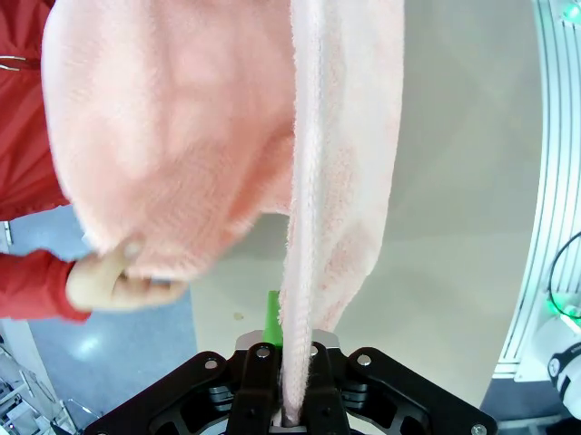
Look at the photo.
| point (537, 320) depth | 0.572 metres. |
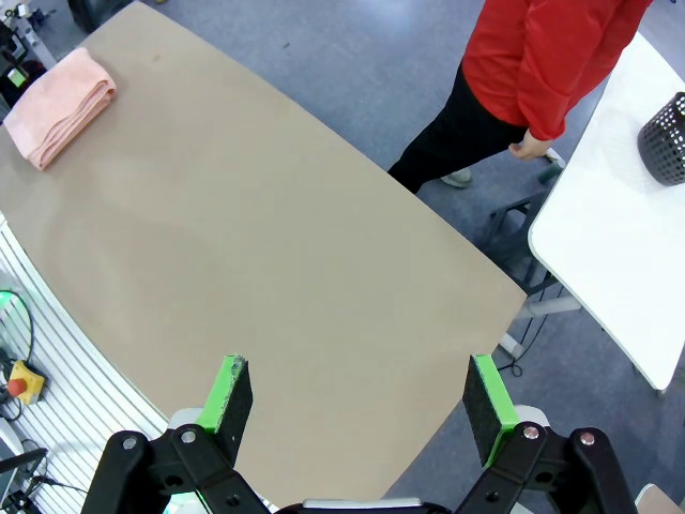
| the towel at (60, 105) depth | 0.625 metres. |
